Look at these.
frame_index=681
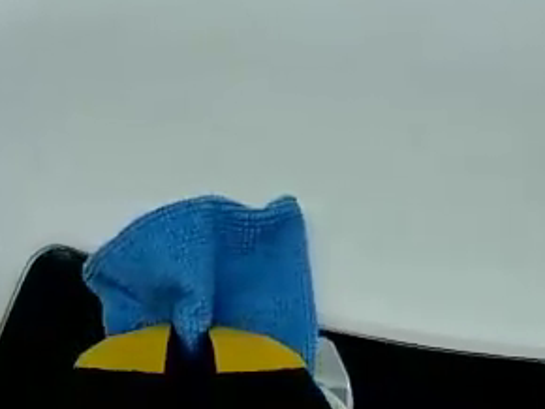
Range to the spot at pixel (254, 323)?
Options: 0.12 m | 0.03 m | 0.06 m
0.12 m

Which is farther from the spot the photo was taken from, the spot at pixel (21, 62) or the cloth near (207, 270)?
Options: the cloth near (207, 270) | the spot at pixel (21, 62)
the spot at pixel (21, 62)

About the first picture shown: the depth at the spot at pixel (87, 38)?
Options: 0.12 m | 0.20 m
0.20 m

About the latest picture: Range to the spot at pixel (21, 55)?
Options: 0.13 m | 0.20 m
0.20 m

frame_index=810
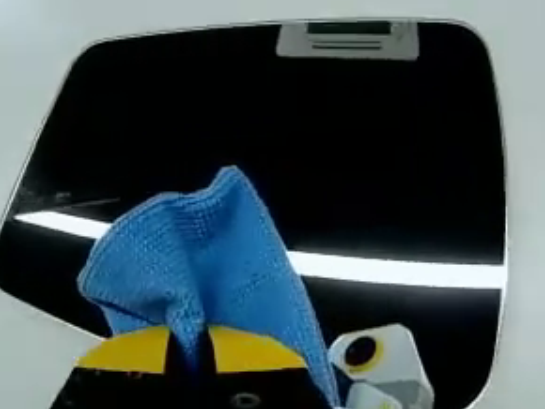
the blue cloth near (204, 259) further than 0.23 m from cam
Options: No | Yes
No

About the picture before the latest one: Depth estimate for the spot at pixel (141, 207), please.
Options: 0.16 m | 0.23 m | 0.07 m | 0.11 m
0.16 m

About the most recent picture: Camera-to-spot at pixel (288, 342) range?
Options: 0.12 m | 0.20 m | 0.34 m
0.12 m

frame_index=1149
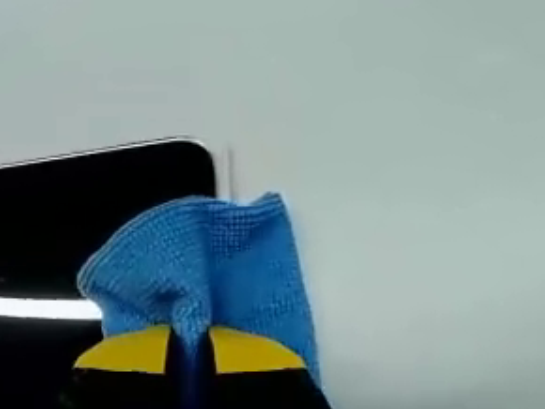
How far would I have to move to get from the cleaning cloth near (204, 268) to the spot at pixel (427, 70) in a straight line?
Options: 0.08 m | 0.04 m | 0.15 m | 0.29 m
0.15 m

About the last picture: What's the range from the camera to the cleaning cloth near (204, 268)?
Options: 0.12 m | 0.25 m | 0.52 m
0.12 m

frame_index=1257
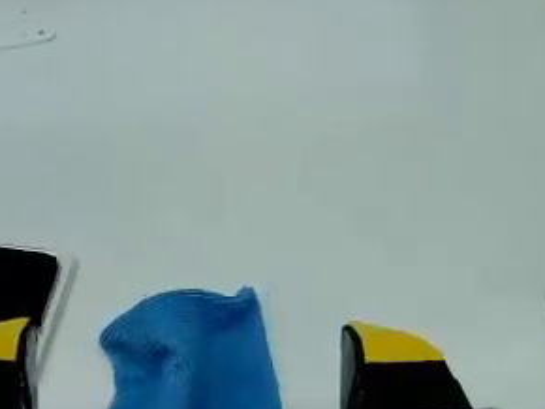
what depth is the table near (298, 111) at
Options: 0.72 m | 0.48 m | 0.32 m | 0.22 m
0.32 m

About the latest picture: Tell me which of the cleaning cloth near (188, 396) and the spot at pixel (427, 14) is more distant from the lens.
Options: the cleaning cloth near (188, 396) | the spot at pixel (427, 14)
the spot at pixel (427, 14)

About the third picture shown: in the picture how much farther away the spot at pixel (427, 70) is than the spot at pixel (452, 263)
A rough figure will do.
0.04 m.

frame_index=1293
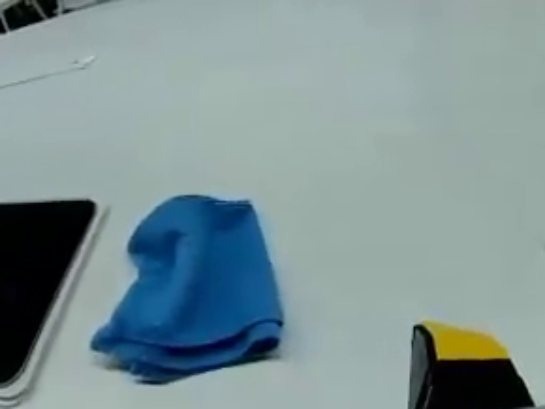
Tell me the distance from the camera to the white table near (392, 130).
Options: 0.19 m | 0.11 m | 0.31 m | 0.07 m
0.31 m

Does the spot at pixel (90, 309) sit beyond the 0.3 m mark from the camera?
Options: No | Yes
No

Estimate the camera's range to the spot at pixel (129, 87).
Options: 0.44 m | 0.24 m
0.44 m

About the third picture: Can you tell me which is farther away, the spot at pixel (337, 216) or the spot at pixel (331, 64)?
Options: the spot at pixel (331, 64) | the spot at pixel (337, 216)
the spot at pixel (331, 64)

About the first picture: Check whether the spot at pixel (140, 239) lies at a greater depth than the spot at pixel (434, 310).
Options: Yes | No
No

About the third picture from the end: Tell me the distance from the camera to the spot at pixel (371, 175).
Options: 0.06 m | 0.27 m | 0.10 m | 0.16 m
0.16 m

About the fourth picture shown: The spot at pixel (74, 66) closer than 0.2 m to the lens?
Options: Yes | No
No

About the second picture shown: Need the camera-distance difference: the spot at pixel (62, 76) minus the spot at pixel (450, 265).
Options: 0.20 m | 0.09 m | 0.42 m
0.09 m

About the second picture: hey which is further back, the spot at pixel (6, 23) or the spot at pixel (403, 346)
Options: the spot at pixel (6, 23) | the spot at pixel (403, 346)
the spot at pixel (6, 23)

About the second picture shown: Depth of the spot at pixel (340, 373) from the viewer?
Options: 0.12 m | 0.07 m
0.12 m

